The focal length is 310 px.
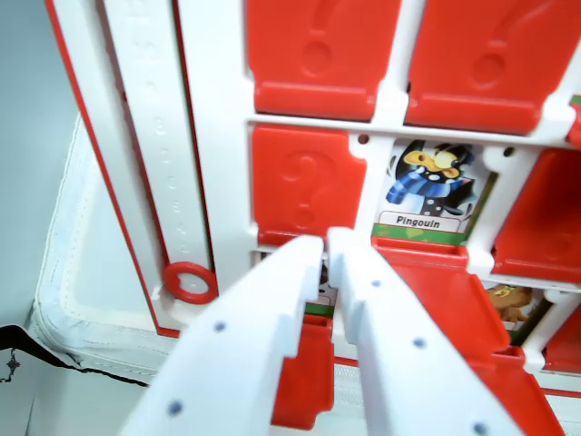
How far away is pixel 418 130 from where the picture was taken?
0.219 feet

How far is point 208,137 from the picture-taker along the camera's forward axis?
0.250 ft

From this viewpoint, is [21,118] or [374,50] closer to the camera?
[374,50]

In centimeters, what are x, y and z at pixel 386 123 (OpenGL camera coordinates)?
(2.0, 1.8, -6.7)

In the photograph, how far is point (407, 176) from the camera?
0.271 ft

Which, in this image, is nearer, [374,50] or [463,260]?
[374,50]

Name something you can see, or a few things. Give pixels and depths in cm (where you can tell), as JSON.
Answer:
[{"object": "red ring peg", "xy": [190, 282]}, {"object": "pale bench", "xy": [36, 109], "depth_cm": 13.8}, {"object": "cartoon card", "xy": [429, 190], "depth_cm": 8.4}, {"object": "game board", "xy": [218, 136], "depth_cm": 7.6}]

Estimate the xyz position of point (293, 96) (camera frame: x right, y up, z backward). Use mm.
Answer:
(0, 23, -67)

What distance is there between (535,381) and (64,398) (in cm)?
19.0

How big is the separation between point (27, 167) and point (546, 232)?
0.188 metres

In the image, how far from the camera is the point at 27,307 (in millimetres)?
142

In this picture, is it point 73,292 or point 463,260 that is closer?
point 463,260

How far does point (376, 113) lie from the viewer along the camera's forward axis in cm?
6.6

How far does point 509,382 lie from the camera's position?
0.099 metres

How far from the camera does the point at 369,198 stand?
3.26 inches

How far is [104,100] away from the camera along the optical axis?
0.246ft

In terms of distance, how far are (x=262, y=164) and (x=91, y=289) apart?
115mm

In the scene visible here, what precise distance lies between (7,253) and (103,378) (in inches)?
2.71
